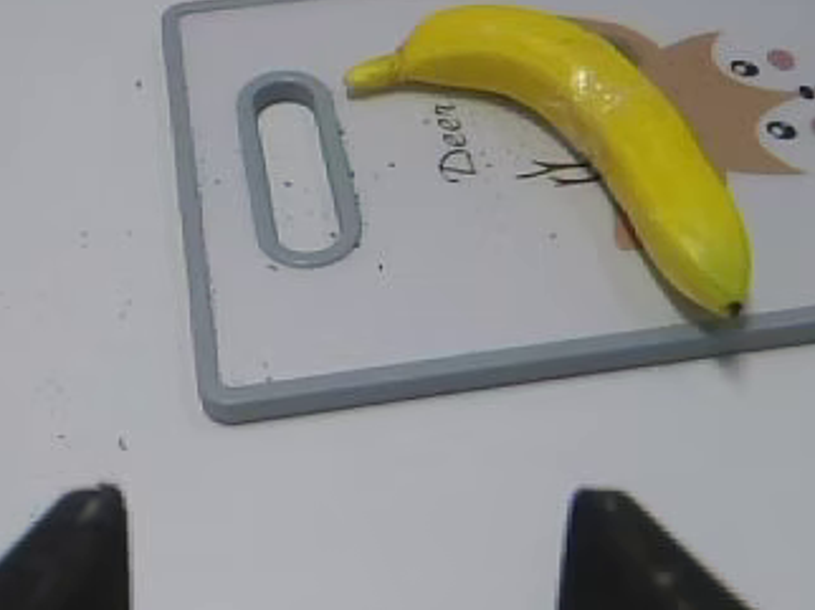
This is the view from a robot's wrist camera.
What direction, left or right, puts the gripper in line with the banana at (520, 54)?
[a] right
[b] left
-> [a] right
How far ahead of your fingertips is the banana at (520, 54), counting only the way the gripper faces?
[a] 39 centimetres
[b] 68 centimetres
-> [a] 39 centimetres
